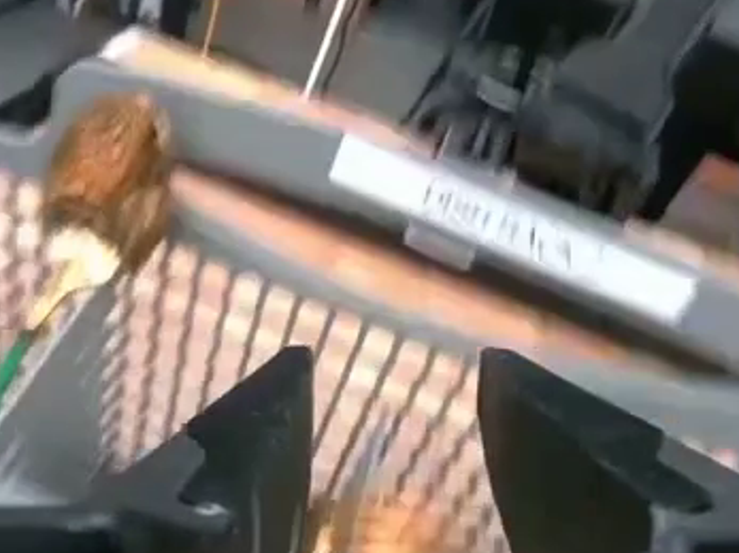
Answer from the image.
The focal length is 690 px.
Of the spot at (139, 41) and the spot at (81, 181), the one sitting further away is the spot at (139, 41).
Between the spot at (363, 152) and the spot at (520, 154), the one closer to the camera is the spot at (363, 152).
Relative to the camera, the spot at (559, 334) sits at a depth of twenty-two centimetres.
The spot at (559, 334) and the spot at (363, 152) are eight centimetres apart.
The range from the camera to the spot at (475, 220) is twenty centimetres.
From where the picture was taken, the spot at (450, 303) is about twenty-two centimetres away.
